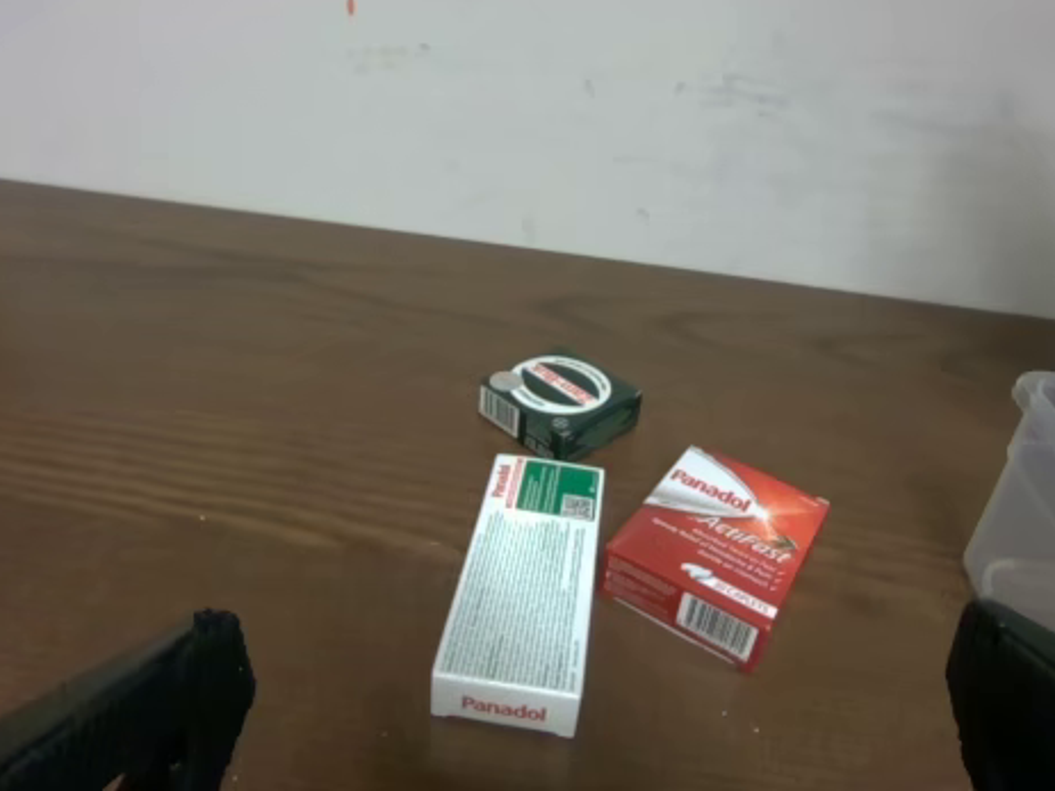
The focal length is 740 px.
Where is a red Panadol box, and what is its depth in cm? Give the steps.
Location: (709, 548)
Opposite edges: (635, 517), (788, 587)
Apparent size = √((788 − 635)² + (587 − 517)²) = 168 px
Physical size ≈ 6.7 cm
Depth = focal length × physical size ÷ apparent size = 740 × 6.7 ÷ 168 = 29.5 cm
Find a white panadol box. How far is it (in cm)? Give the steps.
Location: (513, 643)
Opposite edges: (459, 582), (589, 603)
Apparent size = √((589 − 459)² + (603 − 582)²) = 132 px
Physical size ≈ 4.9 cm
Depth = focal length × physical size ÷ apparent size = 740 × 4.9 ÷ 132 = 27.5 cm
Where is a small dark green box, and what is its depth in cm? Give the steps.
Location: (559, 402)
Opposite edges: (501, 372), (614, 437)
Apparent size = √((614 − 501)² + (437 − 372)²) = 130 px
Physical size ≈ 6.9 cm
Depth = focal length × physical size ÷ apparent size = 740 × 6.9 ÷ 130 = 39.3 cm
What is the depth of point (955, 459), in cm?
42.9
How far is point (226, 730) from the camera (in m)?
0.090
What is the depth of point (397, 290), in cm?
52.2
